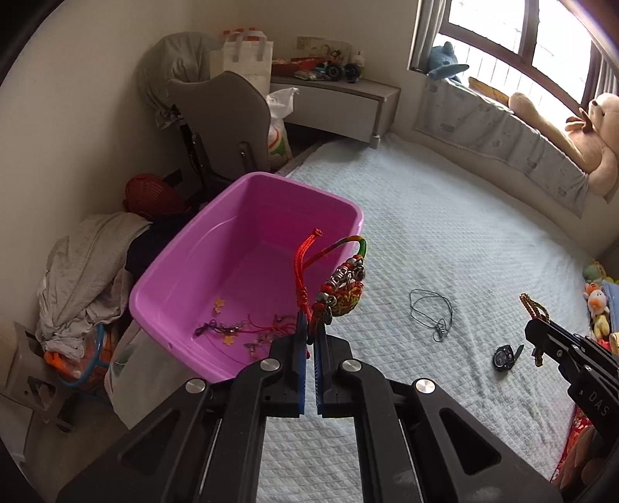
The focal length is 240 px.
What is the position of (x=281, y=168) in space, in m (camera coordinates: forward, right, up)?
(0.811, -0.103, 0.325)

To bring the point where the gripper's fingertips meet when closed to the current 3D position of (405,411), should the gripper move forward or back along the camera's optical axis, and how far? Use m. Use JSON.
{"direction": "back", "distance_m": 0.072}

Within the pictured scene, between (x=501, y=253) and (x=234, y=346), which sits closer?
(x=234, y=346)

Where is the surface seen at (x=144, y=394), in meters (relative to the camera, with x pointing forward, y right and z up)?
(0.321, -0.323, -0.263)

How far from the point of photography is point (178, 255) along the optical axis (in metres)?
0.337

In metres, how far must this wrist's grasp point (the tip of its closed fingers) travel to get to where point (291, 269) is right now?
0.404

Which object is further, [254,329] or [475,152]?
[475,152]

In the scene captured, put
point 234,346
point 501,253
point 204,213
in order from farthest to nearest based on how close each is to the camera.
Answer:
point 501,253 → point 234,346 → point 204,213

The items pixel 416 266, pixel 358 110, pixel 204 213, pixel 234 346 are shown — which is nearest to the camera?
pixel 204 213

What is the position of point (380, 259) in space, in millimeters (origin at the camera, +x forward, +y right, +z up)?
(569, 175, 0)

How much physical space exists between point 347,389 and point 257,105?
69.1cm

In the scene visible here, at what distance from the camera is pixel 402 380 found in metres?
0.397

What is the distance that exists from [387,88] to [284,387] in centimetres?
115.1

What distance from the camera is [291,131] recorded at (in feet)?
3.196

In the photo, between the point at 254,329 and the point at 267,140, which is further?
the point at 267,140

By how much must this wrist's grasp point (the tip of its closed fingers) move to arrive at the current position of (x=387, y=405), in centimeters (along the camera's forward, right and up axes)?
(-7.6, 2.2, -0.6)

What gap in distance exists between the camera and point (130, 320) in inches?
25.47

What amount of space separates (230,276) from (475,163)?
48.24 inches

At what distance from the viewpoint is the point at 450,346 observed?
44.0cm

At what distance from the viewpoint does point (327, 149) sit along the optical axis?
0.866 meters

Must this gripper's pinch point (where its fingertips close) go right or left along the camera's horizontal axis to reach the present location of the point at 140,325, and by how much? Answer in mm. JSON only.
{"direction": "left", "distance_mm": 220}

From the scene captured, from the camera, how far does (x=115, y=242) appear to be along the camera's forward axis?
65.5cm

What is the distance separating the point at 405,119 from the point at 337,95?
50.2 cm

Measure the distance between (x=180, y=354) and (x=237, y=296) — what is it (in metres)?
0.251

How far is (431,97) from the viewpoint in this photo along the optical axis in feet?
2.757

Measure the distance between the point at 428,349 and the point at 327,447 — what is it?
0.940 ft

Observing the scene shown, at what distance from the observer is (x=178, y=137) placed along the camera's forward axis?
41.35 inches
